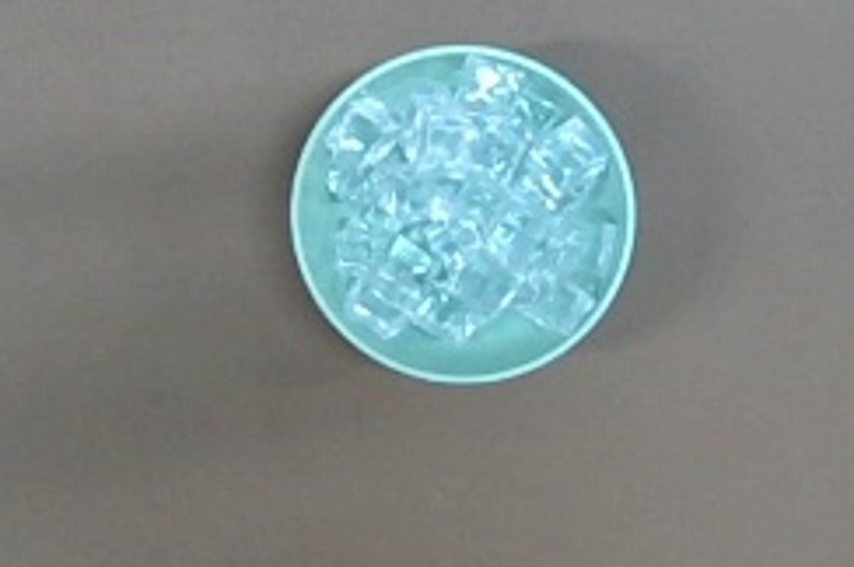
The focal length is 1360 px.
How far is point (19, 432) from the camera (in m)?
0.607
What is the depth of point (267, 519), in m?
0.614
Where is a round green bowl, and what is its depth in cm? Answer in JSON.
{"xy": [509, 348], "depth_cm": 54.9}
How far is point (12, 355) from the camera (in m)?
0.599
